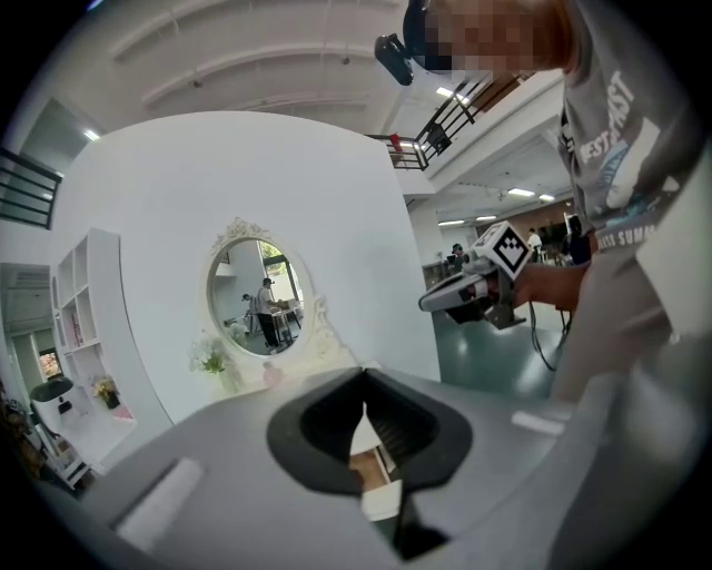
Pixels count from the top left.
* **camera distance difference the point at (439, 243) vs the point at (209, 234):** 3339 mm
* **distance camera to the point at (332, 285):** 816 mm
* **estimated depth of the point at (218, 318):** 675 mm
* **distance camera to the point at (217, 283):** 683 mm
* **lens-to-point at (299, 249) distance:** 768 mm
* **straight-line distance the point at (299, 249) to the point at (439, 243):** 4136 mm
